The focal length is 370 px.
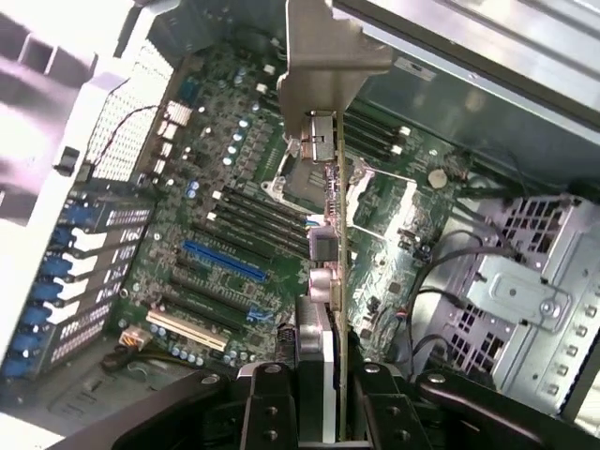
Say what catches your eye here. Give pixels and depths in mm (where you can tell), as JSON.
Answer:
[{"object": "gpu", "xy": [330, 234]}, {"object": "motherboard", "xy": [226, 234], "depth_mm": 383}]

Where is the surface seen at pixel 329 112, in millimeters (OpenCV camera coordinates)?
(10, -37, 116)

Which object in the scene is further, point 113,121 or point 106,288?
point 106,288

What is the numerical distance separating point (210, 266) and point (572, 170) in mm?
346

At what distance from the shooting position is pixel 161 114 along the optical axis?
0.345m

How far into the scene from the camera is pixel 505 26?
1.315 feet

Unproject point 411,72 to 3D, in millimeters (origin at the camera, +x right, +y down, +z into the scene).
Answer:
(84, -118, 275)

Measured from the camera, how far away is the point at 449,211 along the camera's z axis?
1.278 feet

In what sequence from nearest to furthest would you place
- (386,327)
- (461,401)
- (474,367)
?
1. (461,401)
2. (474,367)
3. (386,327)

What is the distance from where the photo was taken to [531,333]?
316 mm

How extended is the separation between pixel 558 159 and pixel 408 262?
16.1 cm

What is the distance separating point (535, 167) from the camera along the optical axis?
1.135 feet

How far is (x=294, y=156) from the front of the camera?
37.7 cm

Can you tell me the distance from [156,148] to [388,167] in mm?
234

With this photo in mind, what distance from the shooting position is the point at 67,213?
0.261 m

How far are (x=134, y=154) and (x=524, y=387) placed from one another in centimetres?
40.2

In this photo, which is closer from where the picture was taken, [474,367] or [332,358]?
[332,358]

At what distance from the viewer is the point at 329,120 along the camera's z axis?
11.6 centimetres
